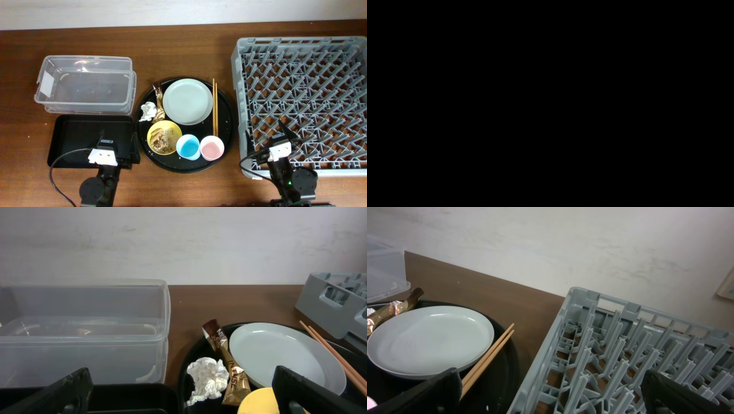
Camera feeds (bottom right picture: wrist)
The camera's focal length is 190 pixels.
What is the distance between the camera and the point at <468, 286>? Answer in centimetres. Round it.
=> About 56 cm.
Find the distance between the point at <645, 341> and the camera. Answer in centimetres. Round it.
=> Looks like 37 cm.
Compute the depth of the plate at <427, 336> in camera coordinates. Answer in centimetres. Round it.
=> Close to 34 cm.
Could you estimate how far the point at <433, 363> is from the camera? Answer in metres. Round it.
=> It's about 0.29 m away.
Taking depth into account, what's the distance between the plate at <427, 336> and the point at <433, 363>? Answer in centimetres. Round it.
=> Roughly 7 cm.
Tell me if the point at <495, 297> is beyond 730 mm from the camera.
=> Nope.
